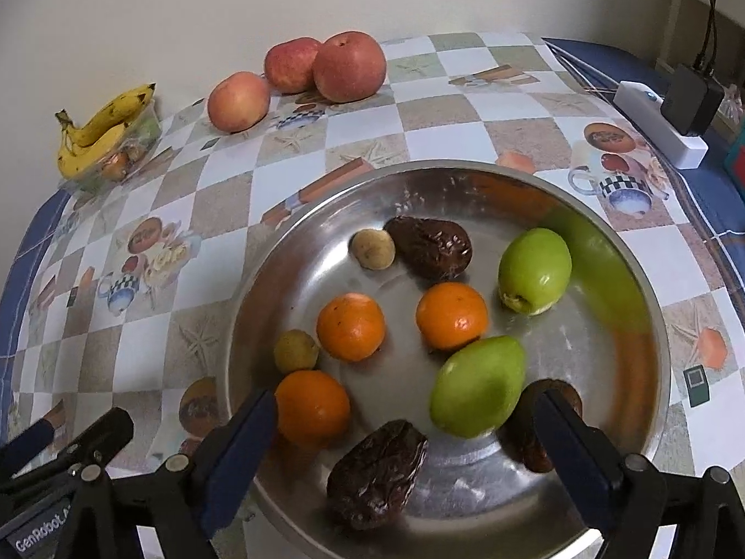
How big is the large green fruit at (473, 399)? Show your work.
Actual size ~ 4.6 cm
Opposite edges: (461, 437), (493, 337)
Size in the image = sqrt((493 - 461)**2 + (437 - 337)**2) = 105 px
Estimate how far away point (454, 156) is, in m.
0.230
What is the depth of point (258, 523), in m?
0.141
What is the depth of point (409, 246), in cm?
18.5
